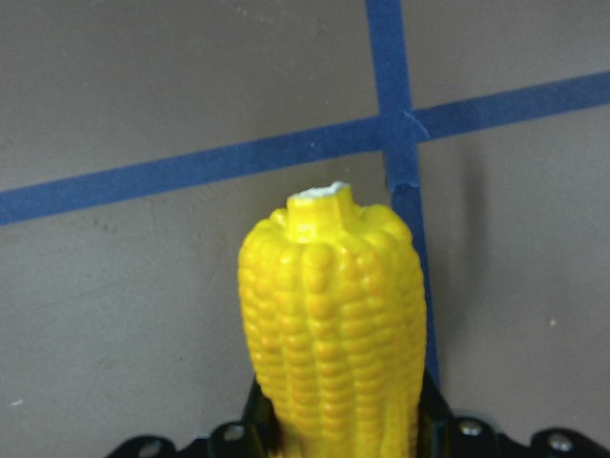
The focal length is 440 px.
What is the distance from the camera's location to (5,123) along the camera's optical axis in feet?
0.413

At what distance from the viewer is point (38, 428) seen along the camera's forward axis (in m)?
0.160

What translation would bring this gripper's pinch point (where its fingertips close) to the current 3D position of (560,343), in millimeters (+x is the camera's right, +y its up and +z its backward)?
(82, 16, -2)

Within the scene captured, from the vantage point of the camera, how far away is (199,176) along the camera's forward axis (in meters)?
0.135

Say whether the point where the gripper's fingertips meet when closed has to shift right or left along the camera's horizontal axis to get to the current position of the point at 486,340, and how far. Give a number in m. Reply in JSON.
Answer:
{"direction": "right", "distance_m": 0.053}

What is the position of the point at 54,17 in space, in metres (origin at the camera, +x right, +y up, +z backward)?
(-0.068, 0.057, -0.118)

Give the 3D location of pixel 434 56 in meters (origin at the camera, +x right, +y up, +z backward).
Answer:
(0.037, 0.050, -0.128)

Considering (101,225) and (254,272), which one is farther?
(101,225)

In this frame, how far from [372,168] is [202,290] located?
0.223 feet

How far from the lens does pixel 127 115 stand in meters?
0.128

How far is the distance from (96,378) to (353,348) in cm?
9.7

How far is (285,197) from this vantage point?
13.8 cm

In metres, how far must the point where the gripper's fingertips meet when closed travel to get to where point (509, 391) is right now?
0.066

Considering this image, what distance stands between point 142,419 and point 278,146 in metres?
0.111

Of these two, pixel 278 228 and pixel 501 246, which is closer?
pixel 278 228

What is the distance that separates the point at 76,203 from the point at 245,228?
0.052m

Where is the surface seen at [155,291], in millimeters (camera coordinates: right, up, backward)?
(-49, -20, -146)

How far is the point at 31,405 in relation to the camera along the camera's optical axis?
0.156m

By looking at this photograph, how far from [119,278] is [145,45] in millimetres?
72

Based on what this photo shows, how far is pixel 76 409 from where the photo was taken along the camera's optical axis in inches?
6.22

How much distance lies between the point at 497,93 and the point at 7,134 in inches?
5.68

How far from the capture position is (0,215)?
134mm

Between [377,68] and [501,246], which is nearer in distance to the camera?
[377,68]

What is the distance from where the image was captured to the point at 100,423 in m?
0.161
